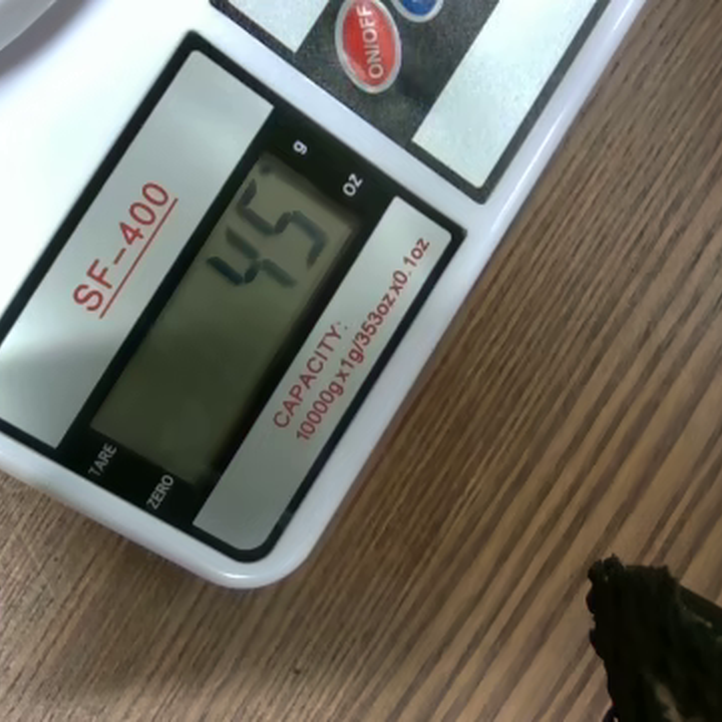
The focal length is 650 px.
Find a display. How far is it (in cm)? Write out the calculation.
Position in the image: (197, 372)
Opposite edges: (144, 457), (318, 192)
Span in the image = sqrt((318 - 144)**2 + (457 - 192)**2) = 317 px
Physical span ~ 5.1 cm
Depth = focal length * physical span / span in the image = 650 * 5.1 / 317 = 10.5 cm
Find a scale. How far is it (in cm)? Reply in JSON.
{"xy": [131, 261], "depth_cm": 10.1}
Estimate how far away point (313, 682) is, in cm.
12.8
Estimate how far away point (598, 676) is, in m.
0.13
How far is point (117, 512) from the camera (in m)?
0.10
